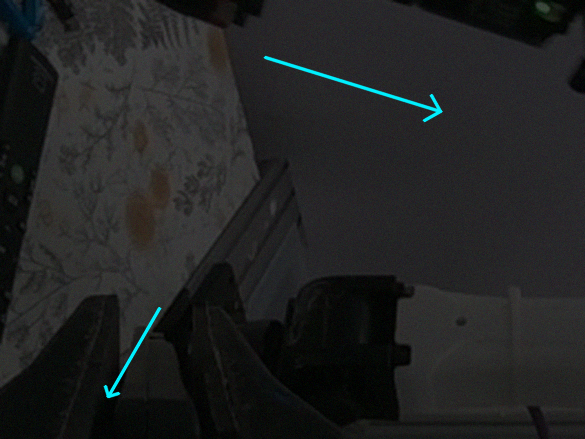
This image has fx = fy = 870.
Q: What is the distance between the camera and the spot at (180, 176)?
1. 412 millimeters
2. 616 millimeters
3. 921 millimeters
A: 2
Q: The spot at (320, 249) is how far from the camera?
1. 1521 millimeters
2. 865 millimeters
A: 2
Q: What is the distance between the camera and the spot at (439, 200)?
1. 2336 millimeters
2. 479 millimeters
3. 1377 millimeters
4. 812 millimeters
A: 4
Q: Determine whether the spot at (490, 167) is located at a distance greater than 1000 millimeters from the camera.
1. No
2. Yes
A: 1
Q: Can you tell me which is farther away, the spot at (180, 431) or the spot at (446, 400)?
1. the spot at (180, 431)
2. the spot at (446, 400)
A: 2
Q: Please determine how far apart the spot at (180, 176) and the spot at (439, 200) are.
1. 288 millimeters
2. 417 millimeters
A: 1
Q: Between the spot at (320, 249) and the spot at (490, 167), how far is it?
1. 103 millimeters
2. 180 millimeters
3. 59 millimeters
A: 2
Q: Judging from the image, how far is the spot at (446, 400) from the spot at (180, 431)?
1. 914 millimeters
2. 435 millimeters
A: 2
